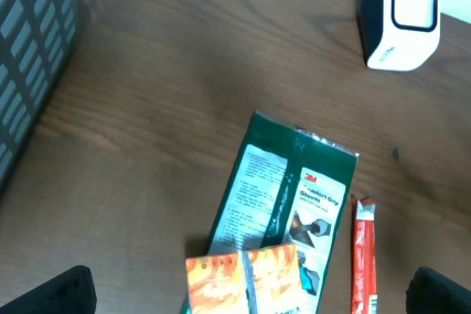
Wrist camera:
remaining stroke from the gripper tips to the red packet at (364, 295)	8.7 in
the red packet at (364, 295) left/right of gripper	Right
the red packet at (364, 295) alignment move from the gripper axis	5.1 in right, 9.4 in down
